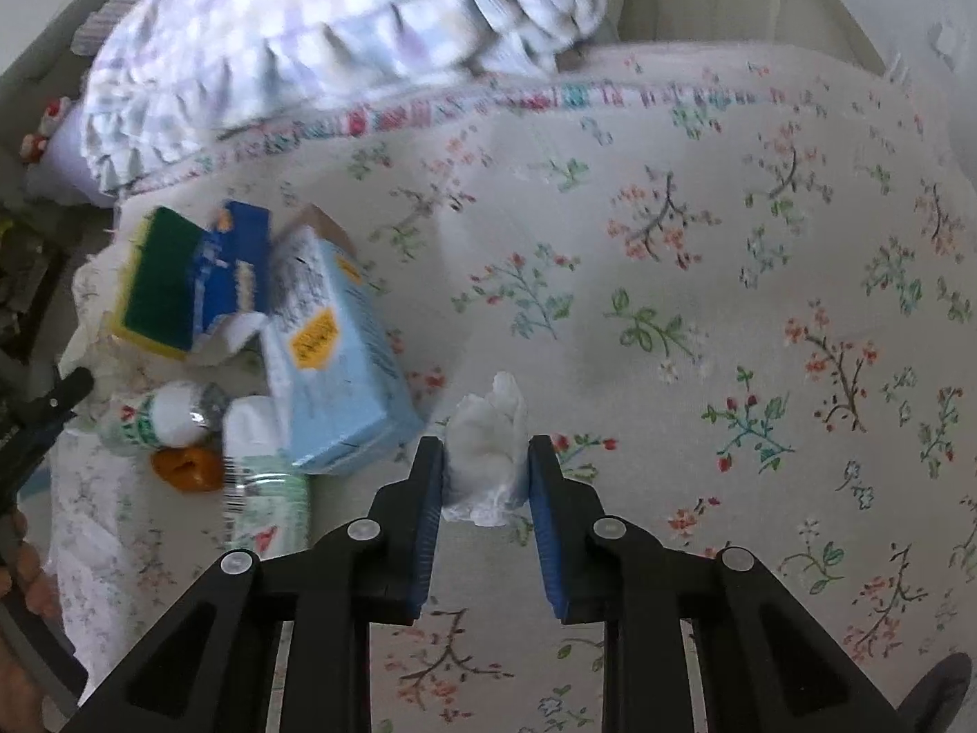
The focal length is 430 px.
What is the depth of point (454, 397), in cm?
17.5
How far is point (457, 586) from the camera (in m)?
0.15
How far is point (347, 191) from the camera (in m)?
0.24
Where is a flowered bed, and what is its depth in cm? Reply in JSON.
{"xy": [760, 283], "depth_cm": 16.2}
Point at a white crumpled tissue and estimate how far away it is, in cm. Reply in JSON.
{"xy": [487, 456], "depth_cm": 11.7}
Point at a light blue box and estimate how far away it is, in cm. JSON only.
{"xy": [338, 366], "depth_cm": 15.6}
